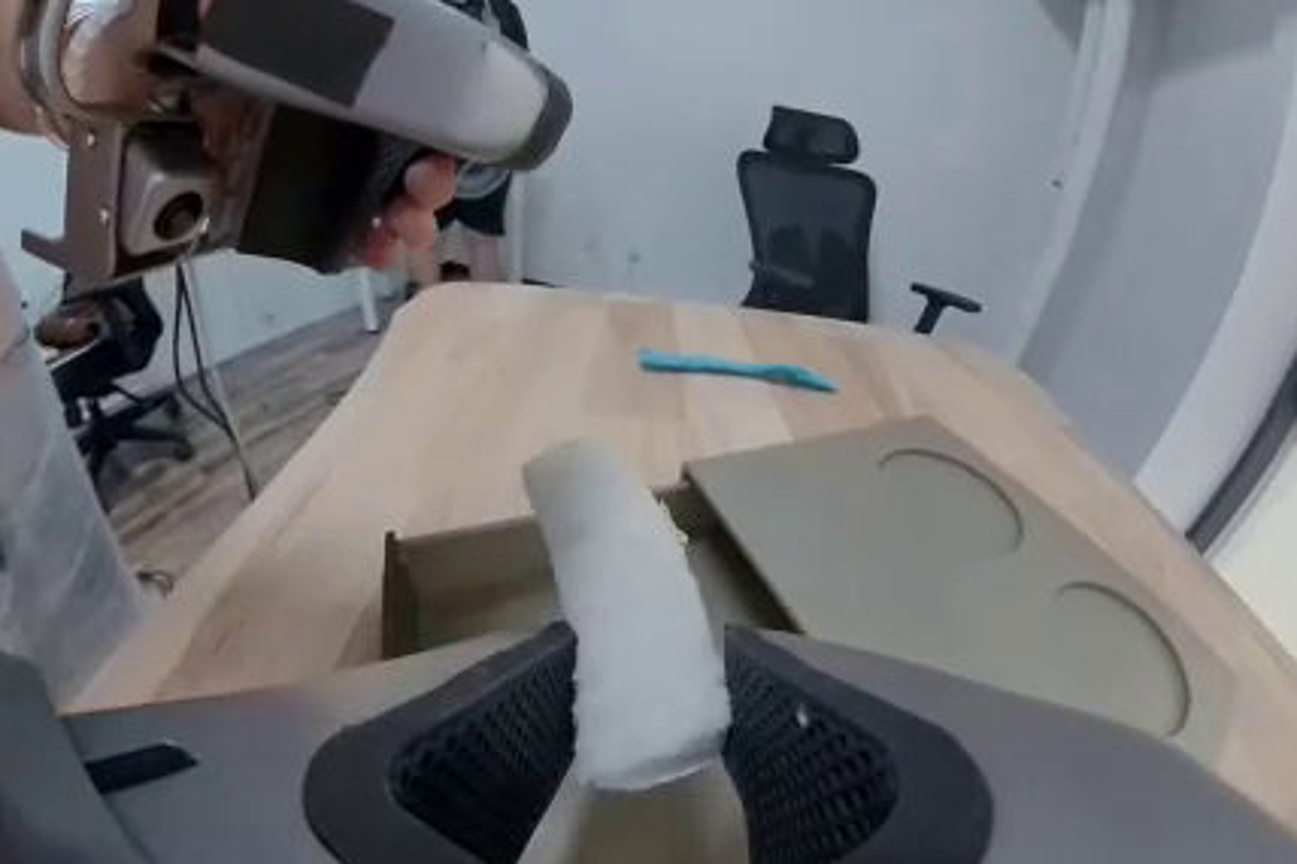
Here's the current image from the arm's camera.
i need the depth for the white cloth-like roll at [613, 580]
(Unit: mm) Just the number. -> 106
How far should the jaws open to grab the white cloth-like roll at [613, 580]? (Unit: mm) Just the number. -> 33
